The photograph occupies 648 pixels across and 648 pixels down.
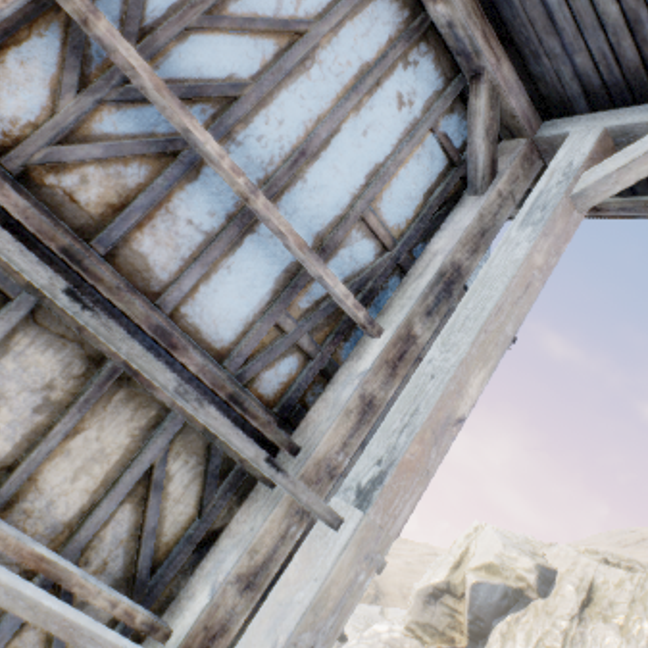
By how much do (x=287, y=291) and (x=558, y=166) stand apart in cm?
193

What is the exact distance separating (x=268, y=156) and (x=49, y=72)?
3.90ft

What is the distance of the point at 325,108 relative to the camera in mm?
3717

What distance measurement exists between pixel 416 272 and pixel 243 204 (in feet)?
4.09

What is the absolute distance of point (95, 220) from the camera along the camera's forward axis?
3070 millimetres

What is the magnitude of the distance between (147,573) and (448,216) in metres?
2.83

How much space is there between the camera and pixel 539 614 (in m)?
34.8

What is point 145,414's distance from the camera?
3350 millimetres

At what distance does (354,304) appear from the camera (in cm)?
368

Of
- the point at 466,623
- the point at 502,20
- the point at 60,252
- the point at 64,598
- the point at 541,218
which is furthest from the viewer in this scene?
the point at 466,623

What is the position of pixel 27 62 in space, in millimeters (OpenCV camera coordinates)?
(-1340, -1206, 2805)

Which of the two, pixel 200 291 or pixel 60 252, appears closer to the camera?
pixel 60 252

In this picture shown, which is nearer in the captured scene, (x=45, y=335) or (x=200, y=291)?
(x=45, y=335)

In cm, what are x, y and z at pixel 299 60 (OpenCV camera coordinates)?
(-14, -159, 354)

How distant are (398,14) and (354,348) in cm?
227

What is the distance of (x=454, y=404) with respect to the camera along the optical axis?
324 centimetres

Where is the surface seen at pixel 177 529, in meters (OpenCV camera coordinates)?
(-0.76, 1.08, 3.54)

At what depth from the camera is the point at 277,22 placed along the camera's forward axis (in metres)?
3.42

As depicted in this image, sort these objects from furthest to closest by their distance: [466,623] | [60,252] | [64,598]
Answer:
[466,623] → [64,598] → [60,252]

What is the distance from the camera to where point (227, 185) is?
3428mm

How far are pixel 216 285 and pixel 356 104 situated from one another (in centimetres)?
149

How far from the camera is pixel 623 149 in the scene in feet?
11.8

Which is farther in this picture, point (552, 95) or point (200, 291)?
point (552, 95)
